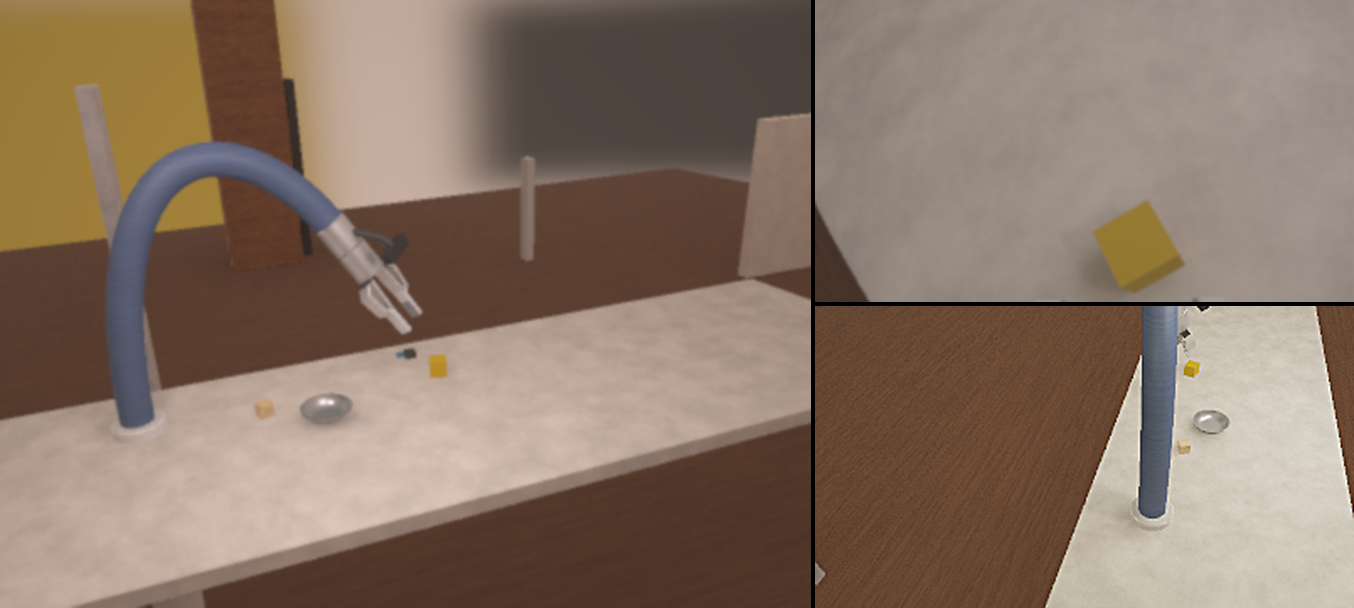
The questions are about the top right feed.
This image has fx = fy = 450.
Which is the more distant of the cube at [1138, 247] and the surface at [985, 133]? The surface at [985, 133]
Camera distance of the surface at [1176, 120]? 27.6 centimetres
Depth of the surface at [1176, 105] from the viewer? 28.0 centimetres
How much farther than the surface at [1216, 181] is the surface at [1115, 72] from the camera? 5.2 centimetres
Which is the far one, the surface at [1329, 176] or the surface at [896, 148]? The surface at [896, 148]
